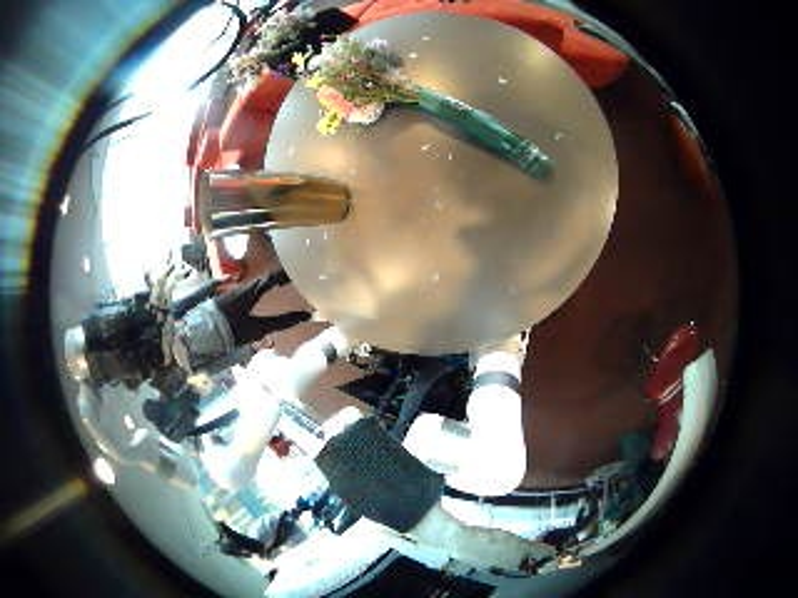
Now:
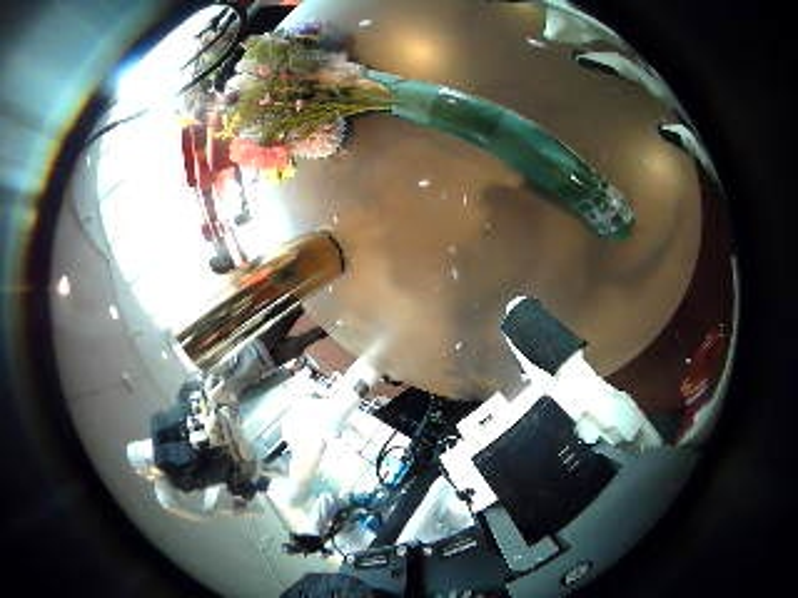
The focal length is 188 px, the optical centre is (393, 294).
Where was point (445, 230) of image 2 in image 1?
[434, 176]
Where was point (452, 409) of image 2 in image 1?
[421, 381]
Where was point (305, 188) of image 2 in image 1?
[336, 146]
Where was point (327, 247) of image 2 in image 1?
[337, 192]
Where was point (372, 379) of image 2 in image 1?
[342, 349]
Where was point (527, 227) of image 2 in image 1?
[485, 173]
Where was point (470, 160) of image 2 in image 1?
[453, 137]
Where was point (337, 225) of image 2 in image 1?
[353, 176]
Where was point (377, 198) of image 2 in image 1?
[392, 156]
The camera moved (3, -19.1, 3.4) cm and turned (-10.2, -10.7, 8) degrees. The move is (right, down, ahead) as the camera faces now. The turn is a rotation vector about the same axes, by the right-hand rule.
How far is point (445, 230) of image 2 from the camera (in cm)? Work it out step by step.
Same point in image 1: (434, 176)
Lens distortion: too large to triangulate
Depth: about 19.9 cm
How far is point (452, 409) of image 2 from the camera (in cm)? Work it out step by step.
Same point in image 1: (421, 381)
Lens distortion: too large to triangulate
Depth: about 46.2 cm
